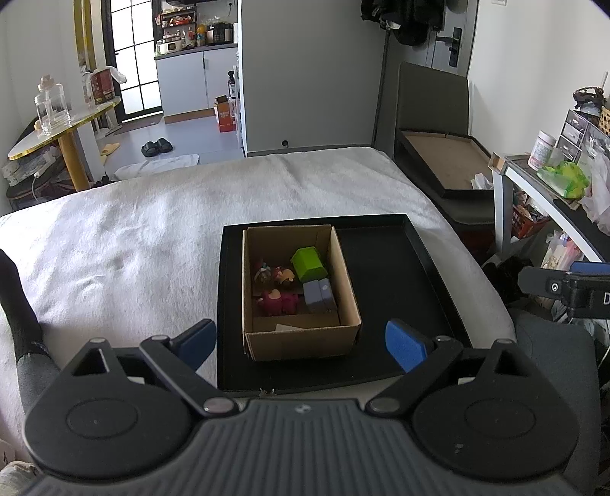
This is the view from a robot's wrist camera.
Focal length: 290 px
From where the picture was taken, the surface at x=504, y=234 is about 0.692 metres away.
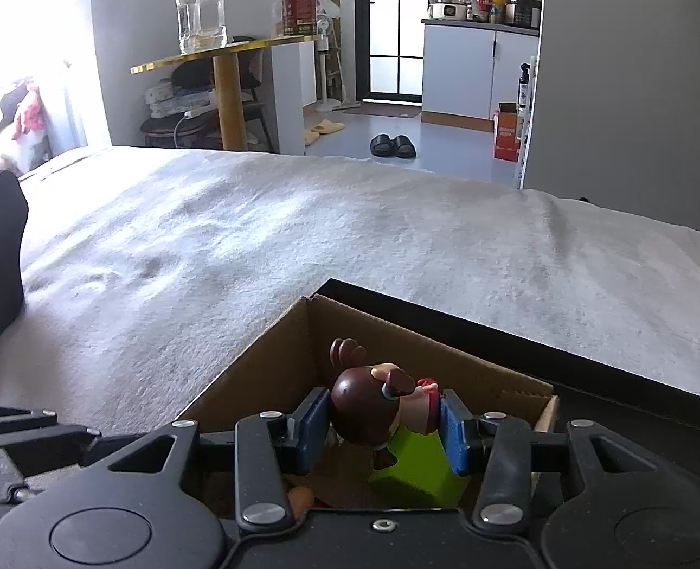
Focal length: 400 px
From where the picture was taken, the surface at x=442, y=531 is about 0.051 metres away.
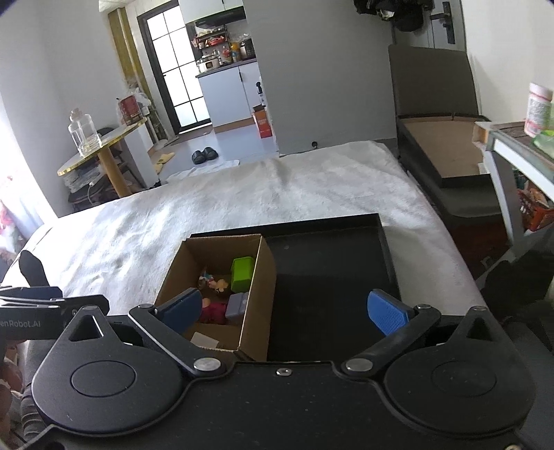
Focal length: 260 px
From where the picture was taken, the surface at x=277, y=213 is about 0.639 metres away.
